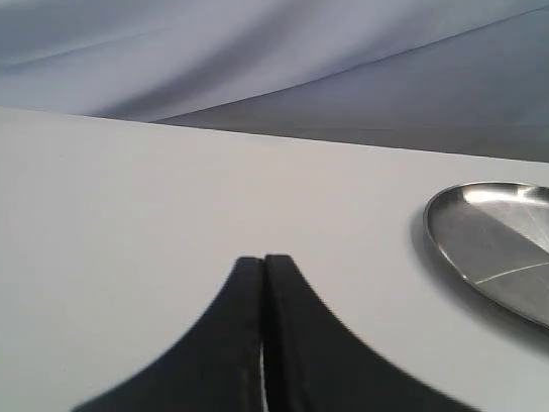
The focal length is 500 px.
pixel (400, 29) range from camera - 94.5 centimeters.
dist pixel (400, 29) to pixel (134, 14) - 52.8 centimeters.
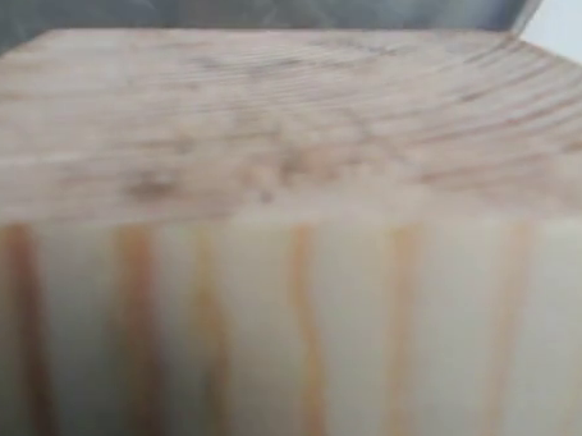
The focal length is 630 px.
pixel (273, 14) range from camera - 19.4 centimeters.
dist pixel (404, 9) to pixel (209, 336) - 17.1 centimeters.
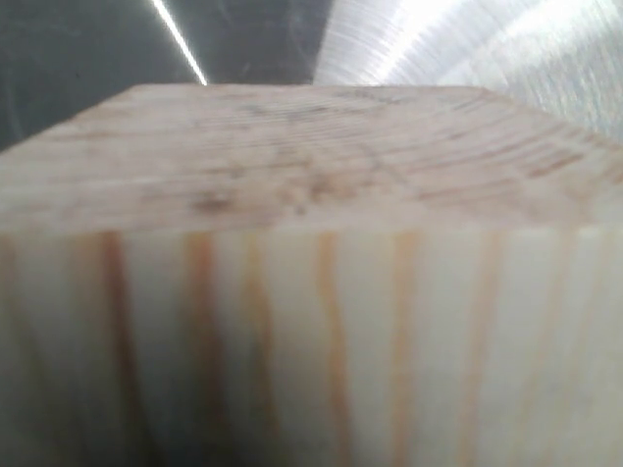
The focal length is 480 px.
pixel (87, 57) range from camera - 12.7 centimeters.
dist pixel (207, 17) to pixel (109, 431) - 10.5 centimeters.
